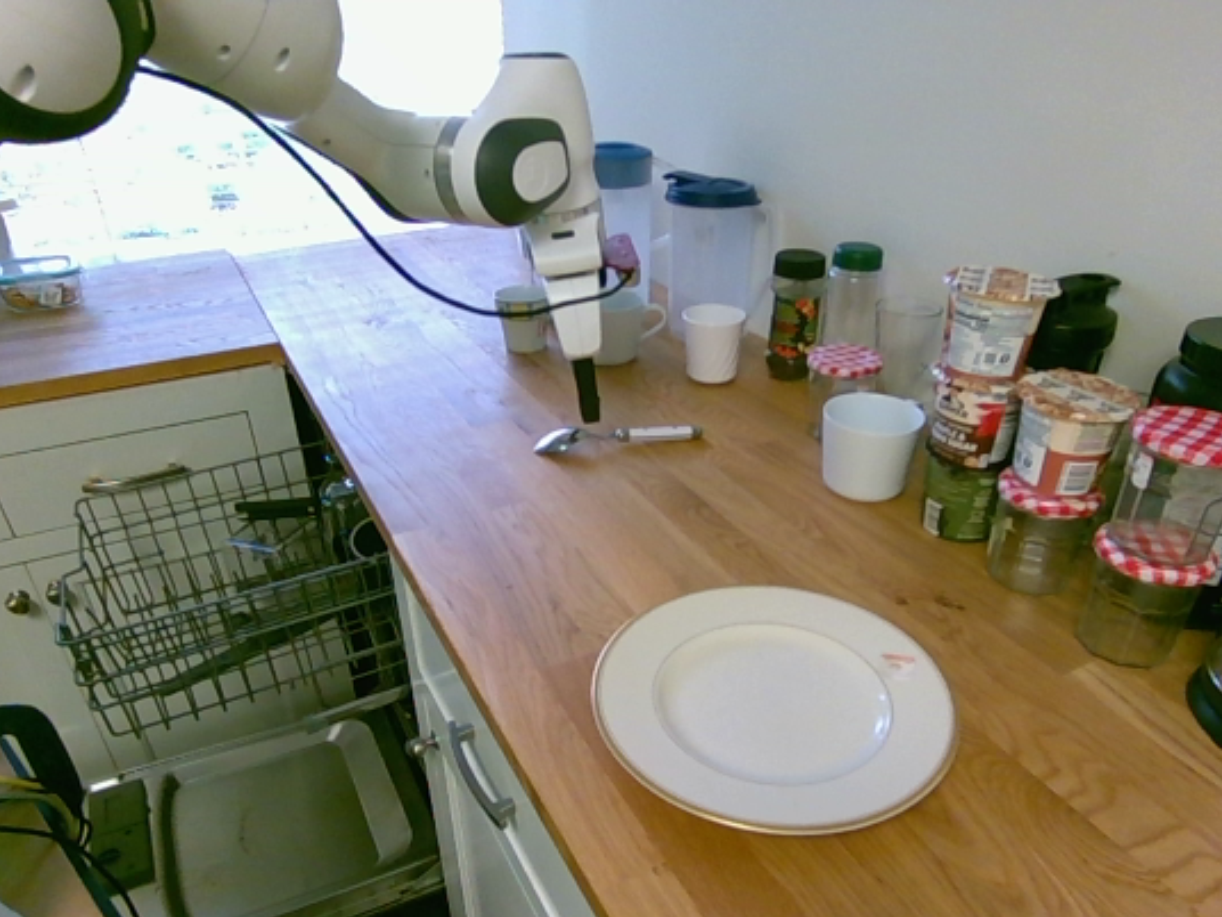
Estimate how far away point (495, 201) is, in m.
0.736
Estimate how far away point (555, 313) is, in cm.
82.3
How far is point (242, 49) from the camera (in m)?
0.535
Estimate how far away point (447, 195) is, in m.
0.749
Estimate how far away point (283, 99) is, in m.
0.576
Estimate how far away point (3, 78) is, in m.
0.399
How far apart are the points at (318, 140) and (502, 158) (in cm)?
14.9
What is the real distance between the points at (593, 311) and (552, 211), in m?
0.100
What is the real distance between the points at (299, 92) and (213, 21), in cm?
7.0
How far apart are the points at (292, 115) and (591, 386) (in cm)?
38.9
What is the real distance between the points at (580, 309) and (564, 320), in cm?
1.8
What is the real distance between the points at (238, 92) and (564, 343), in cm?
34.6
